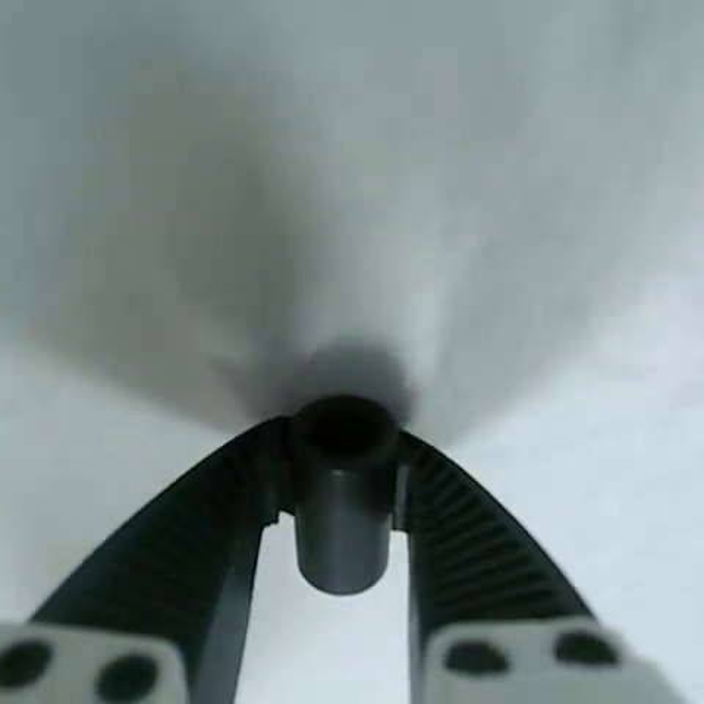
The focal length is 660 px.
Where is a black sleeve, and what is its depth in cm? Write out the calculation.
Location: (343, 500)
Edges: (297, 495), (395, 495)
Span in pixels = 395 - 297 = 98 px
Physical span ≈ 1.8 cm
Depth = focal length × physical span / span in pixels = 660 × 1.8 / 98 = 12.1 cm
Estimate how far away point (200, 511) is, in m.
0.104
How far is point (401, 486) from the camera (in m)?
0.122
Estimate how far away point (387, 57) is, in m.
0.095
